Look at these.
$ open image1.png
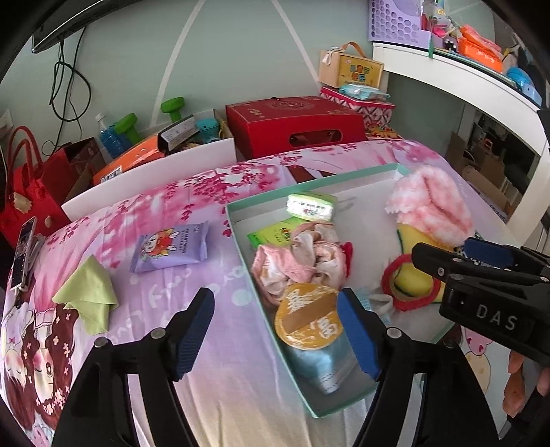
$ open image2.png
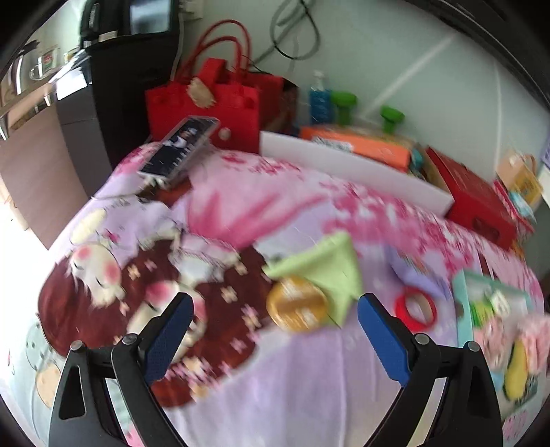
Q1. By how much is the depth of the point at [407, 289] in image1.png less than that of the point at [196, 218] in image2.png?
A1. 7.8cm

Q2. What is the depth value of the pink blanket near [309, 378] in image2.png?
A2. 14.8cm

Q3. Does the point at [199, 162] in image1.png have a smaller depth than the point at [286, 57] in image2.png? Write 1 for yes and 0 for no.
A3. 1

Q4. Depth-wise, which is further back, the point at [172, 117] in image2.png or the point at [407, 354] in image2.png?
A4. the point at [172, 117] in image2.png

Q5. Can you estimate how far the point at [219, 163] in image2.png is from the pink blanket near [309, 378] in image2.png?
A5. 33.1cm

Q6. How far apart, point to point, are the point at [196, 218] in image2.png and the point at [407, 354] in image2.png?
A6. 24.9cm

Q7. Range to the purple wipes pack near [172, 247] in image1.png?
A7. 21.5cm

